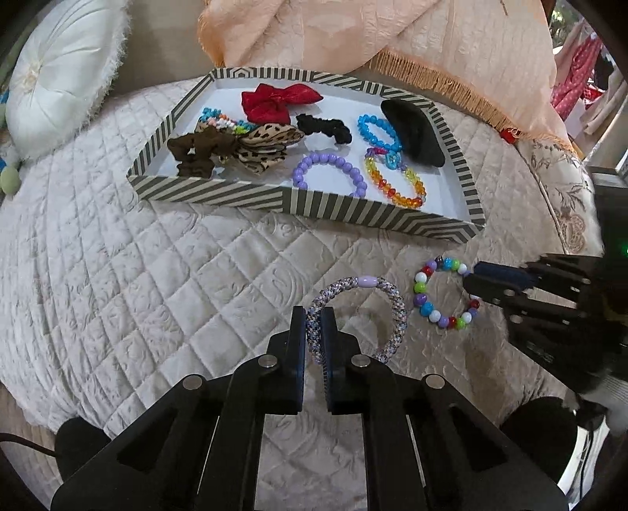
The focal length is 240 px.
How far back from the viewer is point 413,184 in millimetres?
228

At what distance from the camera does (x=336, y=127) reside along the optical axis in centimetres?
22.0

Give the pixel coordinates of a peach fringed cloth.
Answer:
(392, 43)

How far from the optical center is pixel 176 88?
30.0cm

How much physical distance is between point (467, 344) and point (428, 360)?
0.146 ft

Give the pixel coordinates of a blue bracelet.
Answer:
(373,125)

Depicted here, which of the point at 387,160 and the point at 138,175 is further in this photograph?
the point at 387,160

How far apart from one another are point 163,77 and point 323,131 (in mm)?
425

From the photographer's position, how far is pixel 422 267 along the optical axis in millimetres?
192

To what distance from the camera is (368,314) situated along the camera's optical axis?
0.169 m

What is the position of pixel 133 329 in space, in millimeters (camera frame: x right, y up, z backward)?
(-133, -54, -140)

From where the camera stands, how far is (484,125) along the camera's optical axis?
36.2 centimetres

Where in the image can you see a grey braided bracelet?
[387, 298]

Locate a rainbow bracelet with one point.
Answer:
[391,191]

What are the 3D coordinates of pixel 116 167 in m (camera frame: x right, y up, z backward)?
(-0.238, 0.110, -0.209)

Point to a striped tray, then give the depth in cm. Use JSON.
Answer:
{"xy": [220, 194], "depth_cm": 17.6}

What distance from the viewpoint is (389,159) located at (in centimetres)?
23.6

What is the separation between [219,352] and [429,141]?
0.917ft

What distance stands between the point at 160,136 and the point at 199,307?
0.592ft

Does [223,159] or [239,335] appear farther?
[223,159]

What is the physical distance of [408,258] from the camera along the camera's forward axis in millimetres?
194

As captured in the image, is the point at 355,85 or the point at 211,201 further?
the point at 355,85

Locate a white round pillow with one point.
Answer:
(54, 74)
